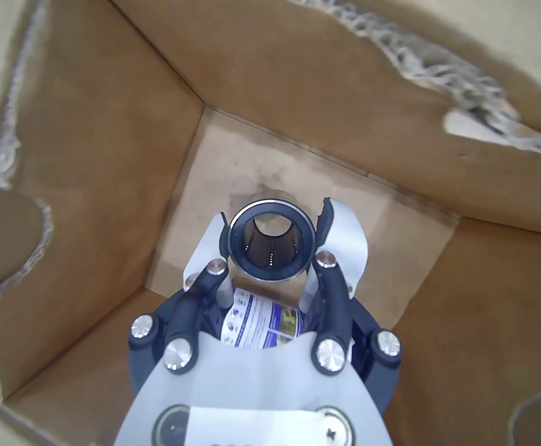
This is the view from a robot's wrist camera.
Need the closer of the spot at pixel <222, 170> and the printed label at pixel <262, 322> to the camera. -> printed label at pixel <262, 322>
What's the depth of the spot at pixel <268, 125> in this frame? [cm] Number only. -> 18.3
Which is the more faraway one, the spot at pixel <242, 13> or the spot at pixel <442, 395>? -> spot at pixel <442, 395>
